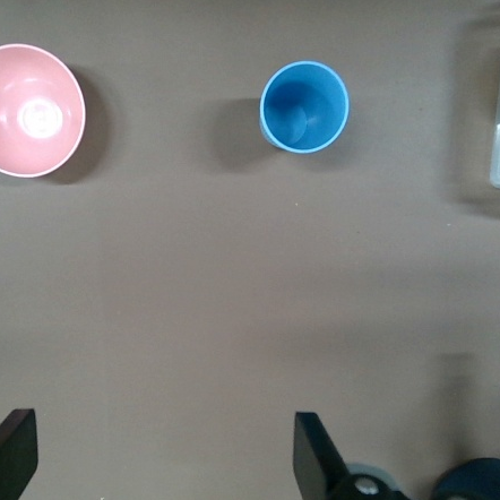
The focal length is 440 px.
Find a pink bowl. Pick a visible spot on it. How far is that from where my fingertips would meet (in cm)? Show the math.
Where the fingertips would meet: pixel (169, 421), depth: about 16.4 cm
Pink bowl: pixel (20, 104), depth: about 50.0 cm
Ahead = object depth - fingertip depth = 50.0 - 16.4 = 33.6 cm
Right of the fingertips: about -19.3 cm
Down from the fingertips: about -24.0 cm
Total distance = sqrt(ahead^2 + right^2 + down^2) = sqrt(33.6^2 + (-19.3)^2 + (-24.0)^2) = 45.6 cm
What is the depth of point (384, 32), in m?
0.492
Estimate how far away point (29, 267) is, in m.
0.542
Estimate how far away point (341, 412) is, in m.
0.574
